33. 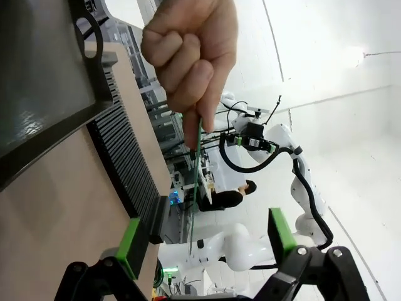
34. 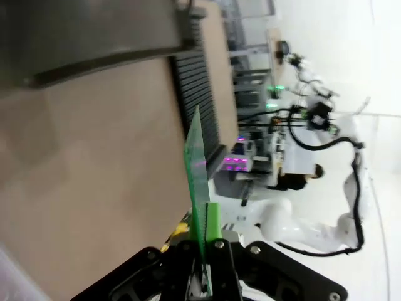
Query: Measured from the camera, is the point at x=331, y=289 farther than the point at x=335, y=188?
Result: nope
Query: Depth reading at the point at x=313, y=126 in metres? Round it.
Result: 0.7
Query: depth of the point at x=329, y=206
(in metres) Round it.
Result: 3.6
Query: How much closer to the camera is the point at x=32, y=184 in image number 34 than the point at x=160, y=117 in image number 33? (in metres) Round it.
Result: 2.2
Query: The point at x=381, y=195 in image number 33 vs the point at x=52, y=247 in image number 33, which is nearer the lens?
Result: point at x=52, y=247 in image number 33
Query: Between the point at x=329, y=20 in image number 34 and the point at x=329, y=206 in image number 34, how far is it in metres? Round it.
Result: 3.3
